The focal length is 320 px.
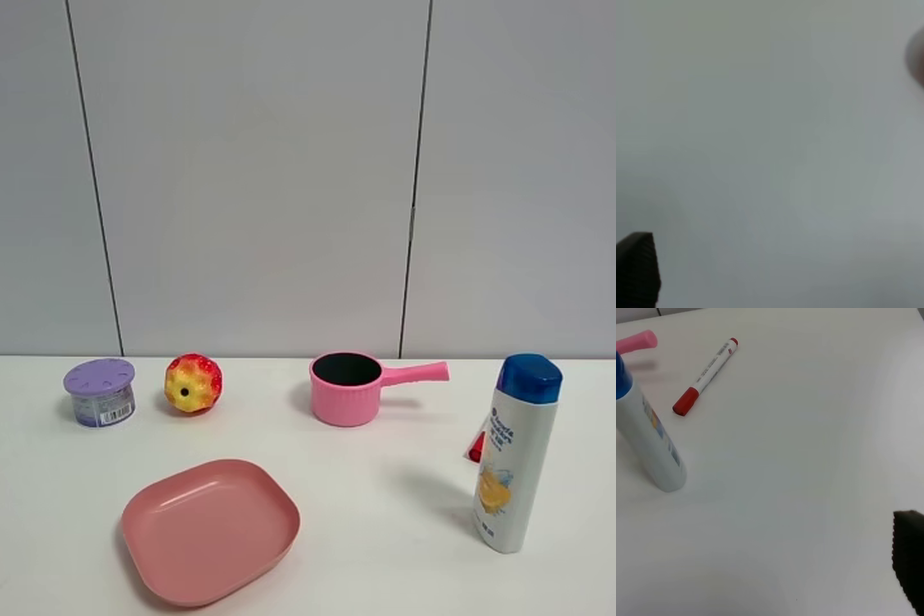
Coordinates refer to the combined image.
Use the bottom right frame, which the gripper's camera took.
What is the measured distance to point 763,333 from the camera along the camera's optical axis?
0.642 metres

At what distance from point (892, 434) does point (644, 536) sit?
35.7 centimetres

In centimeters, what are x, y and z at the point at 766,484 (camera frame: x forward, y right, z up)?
(41.6, -0.5, -2.9)

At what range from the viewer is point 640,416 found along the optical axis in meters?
0.334

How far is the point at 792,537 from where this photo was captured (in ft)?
1.205

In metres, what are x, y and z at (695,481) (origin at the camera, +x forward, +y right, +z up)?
(0.428, -0.098, -0.025)

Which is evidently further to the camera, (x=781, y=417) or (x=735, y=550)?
(x=781, y=417)

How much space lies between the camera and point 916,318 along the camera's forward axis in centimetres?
65.1

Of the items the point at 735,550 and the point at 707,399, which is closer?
the point at 735,550

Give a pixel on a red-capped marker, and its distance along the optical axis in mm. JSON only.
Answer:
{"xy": [705, 376], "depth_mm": 544}

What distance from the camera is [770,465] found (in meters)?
0.435

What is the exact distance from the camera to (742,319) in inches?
26.58

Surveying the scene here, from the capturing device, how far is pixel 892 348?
1.945 ft

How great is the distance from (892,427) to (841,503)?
161 mm

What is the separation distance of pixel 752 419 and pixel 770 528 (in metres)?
0.186

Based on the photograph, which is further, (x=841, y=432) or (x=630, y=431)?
(x=841, y=432)

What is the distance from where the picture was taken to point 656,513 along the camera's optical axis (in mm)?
400

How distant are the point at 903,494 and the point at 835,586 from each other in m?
0.146
